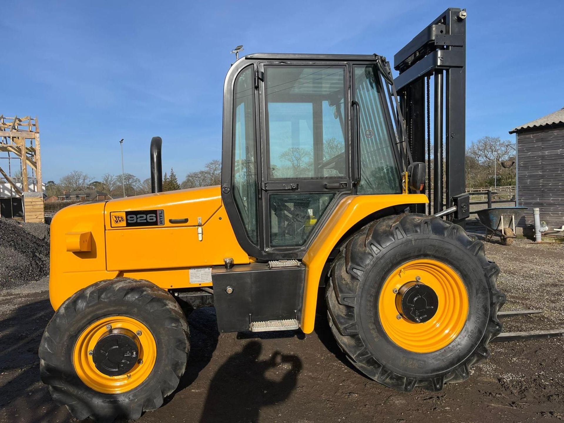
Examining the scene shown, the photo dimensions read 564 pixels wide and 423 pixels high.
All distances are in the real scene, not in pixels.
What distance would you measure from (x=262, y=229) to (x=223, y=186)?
505 millimetres

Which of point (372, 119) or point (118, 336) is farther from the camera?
point (372, 119)

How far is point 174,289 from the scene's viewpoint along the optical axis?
11.0ft

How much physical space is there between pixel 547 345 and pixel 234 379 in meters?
3.19

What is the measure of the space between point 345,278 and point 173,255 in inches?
58.1

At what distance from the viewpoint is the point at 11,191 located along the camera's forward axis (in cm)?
1762

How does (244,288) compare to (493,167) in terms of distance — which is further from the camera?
(493,167)

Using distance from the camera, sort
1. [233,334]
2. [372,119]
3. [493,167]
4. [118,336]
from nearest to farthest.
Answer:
1. [118,336]
2. [372,119]
3. [233,334]
4. [493,167]

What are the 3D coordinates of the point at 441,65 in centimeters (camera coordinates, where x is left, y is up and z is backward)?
(-158, 145, -359)

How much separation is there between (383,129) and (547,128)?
11.5 meters

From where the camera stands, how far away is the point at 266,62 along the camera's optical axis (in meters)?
3.07

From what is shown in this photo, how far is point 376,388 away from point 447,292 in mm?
1035

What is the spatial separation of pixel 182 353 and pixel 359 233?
5.68ft

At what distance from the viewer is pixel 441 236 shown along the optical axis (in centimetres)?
295

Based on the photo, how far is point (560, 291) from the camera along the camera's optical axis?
5695 mm

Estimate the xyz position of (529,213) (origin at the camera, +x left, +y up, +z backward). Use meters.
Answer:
(-8.24, -0.06, -12.06)

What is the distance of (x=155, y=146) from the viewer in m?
3.40

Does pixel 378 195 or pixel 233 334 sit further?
pixel 233 334

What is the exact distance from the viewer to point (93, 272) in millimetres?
3125

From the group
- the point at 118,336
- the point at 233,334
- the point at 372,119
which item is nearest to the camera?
the point at 118,336

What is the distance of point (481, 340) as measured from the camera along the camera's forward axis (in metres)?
3.02

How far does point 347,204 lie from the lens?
305 cm

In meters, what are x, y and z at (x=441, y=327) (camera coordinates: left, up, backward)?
(-1.40, -1.02, -3.17)
